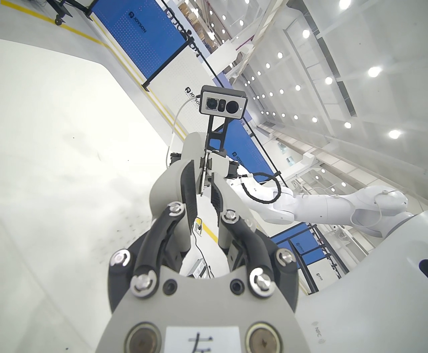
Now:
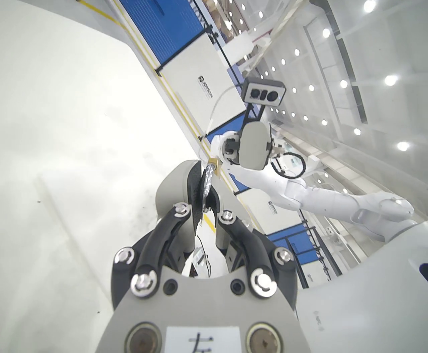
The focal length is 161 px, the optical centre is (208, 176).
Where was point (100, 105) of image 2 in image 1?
[69, 127]
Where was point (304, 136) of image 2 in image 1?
[297, 135]
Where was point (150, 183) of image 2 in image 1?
[128, 202]
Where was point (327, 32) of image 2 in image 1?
[306, 32]
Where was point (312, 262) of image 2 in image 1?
[319, 260]
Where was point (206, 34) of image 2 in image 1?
[188, 46]
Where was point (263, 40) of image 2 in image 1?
[246, 47]
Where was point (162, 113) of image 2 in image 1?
[142, 127]
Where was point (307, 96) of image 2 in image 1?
[294, 96]
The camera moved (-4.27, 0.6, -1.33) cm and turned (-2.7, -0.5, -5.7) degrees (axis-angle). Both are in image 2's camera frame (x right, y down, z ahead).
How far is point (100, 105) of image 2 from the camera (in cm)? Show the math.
Same point in image 1: (69, 127)
Lens distortion: too large to triangulate
Depth by eye ≈ 30.9 cm
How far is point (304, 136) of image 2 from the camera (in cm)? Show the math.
Same point in image 1: (297, 135)
Lens distortion: small
With the camera's turn undone = (297, 135) rotated by (2.7, 0.5, 5.7) degrees = (304, 136)
Disparity in x = 304 − 304 = 0 px, too small to triangulate
Depth by eye ≈ 647.3 cm
